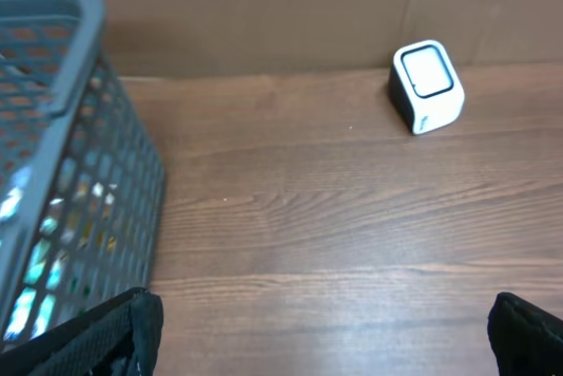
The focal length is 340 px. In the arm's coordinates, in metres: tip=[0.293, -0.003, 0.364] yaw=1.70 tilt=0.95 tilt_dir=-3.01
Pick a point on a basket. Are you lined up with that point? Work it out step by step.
Basket: at (74, 173)
Where the gripper would land if lowered straight down: (316, 356)
Offset right in the picture ≈ -0.203 m
Offset up in the picture ≈ 0.125 m
Picture right, in the arm's axes = (cos(yaw), sin(yaw)) = (cos(1.70), sin(1.70)) = (-0.129, 0.992)
Picture up, in the arm's axes = (-sin(yaw), cos(yaw)) = (-0.992, -0.129)
Move = offset right × picture right + offset up × picture up = -0.203 × (-0.129, 0.992) + 0.125 × (-0.992, -0.129) = (-0.098, -0.218) m
Goal = tip + move = (0.293, -0.003) + (-0.098, -0.218) = (0.195, -0.221) m
Distance to move = √((-0.098)² + (-0.218)²) = 0.239 m
Lined up (within 0.02 m)? 0.239 ≥ 0.02, so no
